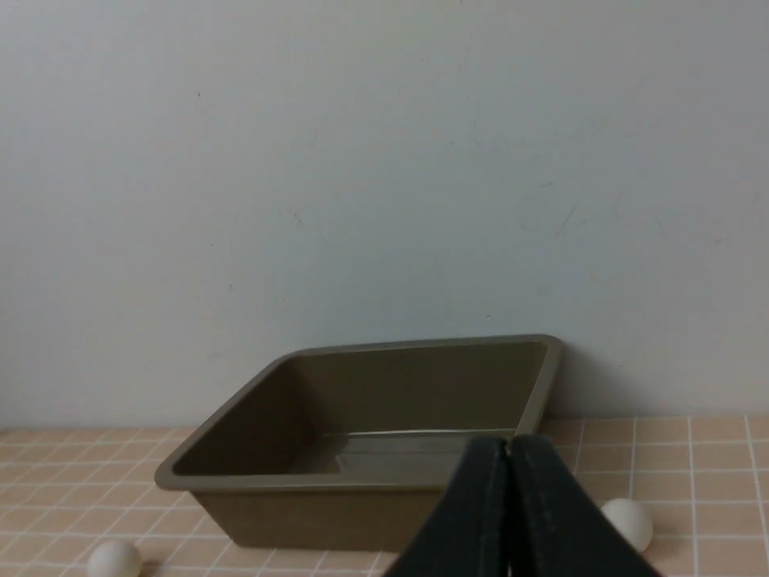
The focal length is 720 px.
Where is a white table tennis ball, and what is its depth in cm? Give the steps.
Location: (624, 511)
Edge pixels: (613, 499), (650, 542)
Apparent span = sqrt((650 - 613)^2 + (542 - 499)^2) = 57 px
Real span ≈ 3.8 cm
Distance from the camera = focal length * real span / apparent span = 720 * 3.8 / 57 = 48.0 cm
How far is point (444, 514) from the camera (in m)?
0.090
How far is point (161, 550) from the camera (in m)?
0.639
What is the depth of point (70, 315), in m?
0.827
